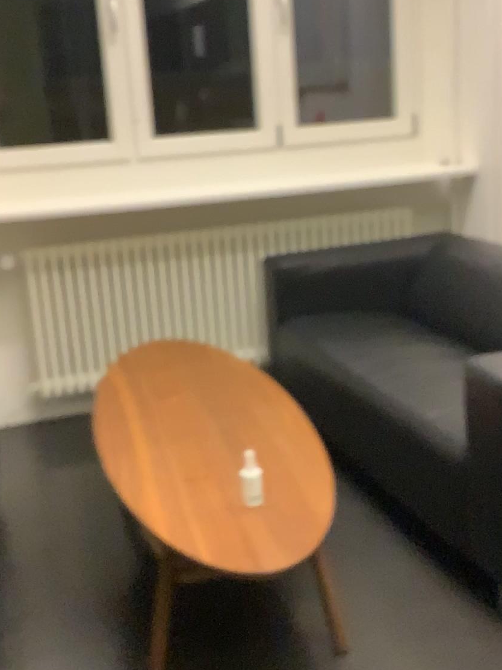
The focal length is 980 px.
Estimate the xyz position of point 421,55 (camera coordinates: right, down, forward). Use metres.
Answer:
(0.74, -1.21, 4.16)

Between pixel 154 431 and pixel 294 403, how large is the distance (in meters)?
0.91

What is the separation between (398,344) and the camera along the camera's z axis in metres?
3.32

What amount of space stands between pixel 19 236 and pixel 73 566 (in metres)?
1.52

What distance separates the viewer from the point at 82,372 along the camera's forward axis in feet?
13.1

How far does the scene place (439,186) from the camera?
4165mm

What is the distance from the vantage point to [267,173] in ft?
13.4

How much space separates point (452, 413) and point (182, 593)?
0.86 metres

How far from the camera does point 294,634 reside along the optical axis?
2412mm

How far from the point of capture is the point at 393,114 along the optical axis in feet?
14.0

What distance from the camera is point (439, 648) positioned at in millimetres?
2338

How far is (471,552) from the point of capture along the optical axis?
2483 millimetres

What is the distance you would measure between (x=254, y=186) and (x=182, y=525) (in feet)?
6.86

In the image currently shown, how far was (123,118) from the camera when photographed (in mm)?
3956

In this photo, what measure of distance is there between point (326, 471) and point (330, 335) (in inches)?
49.1

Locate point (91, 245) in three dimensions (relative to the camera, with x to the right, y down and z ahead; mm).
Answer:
(-633, -356, 3874)

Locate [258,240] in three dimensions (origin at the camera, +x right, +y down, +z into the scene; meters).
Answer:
(0.03, -0.39, 4.04)
